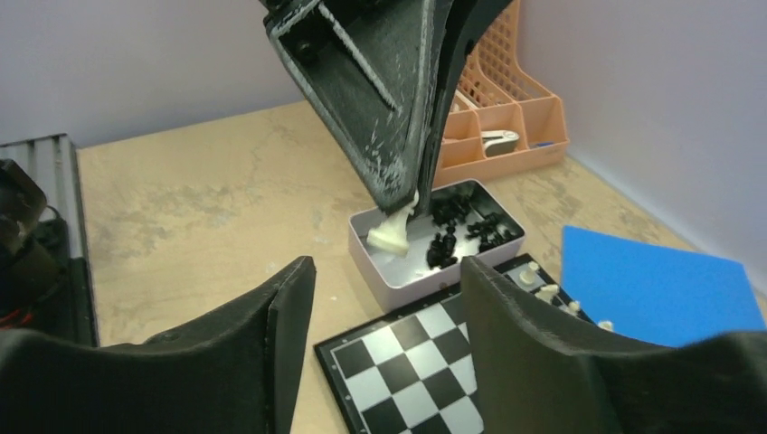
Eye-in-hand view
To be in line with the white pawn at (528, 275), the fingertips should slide 161 mm to the right.
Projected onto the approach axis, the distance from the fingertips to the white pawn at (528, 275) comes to 155 mm.
